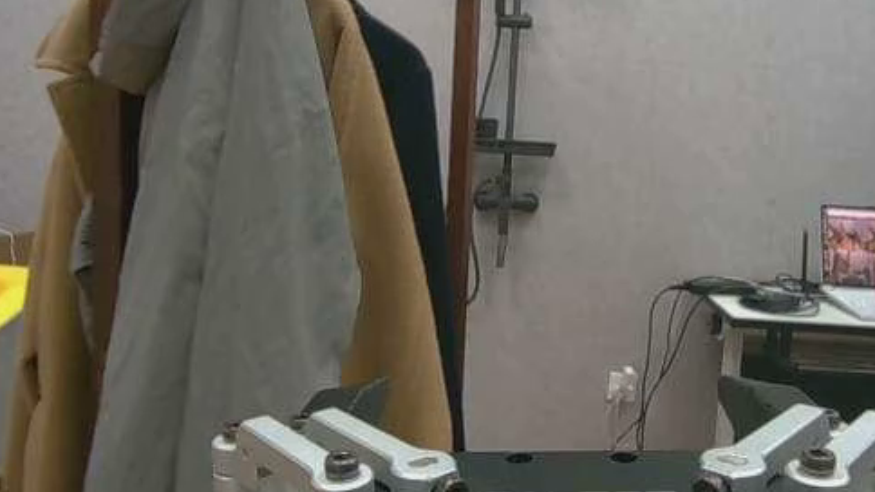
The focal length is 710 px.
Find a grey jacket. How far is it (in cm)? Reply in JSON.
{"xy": [239, 275], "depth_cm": 48.7}
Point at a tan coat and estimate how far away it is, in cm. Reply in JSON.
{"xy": [393, 342], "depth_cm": 62.7}
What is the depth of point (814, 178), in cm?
218.2
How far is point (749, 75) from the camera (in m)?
2.159
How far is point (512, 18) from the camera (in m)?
2.090
